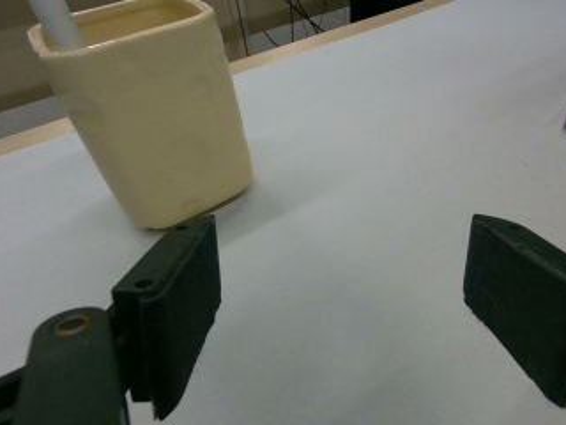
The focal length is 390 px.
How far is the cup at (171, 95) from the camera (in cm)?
19.0
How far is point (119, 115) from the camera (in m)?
0.180
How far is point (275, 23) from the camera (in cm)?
166.8
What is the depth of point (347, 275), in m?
0.198
